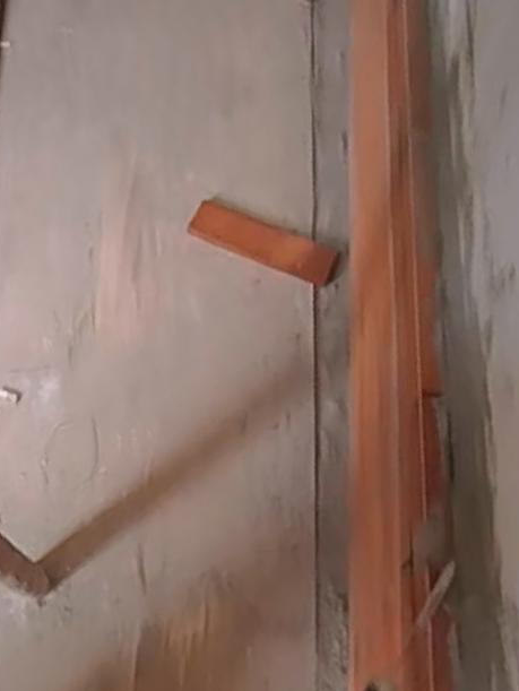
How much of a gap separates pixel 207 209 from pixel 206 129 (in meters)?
0.178

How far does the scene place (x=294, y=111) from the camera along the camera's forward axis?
1.397m

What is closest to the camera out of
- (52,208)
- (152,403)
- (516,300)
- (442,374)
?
(516,300)

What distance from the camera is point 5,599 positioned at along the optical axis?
106.5cm

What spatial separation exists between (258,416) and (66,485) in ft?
0.922

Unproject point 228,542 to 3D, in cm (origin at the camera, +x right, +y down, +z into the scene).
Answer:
(-4.1, 26.2, 111.3)

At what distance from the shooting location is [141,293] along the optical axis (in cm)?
126.6

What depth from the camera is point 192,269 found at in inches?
50.30

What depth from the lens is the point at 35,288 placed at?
1.257 m

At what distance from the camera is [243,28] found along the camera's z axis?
4.850 feet

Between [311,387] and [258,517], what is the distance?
0.658ft

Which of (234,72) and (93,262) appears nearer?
(93,262)

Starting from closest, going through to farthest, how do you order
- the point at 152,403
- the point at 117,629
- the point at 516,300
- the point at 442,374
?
the point at 516,300 < the point at 442,374 < the point at 117,629 < the point at 152,403

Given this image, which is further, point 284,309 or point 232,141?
point 232,141

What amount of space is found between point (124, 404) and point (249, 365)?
0.611 ft

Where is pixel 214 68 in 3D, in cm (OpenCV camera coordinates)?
(-8.0, -49.3, 144.4)

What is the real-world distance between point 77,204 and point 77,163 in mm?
82

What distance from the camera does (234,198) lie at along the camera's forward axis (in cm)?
134.6

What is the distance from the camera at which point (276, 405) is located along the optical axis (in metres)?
1.176

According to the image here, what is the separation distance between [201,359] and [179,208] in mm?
280

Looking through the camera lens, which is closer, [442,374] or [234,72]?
[442,374]

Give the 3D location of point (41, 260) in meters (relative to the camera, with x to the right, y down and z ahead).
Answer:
(-0.342, -0.133, 1.281)

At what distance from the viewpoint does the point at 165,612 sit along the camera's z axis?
1.079m
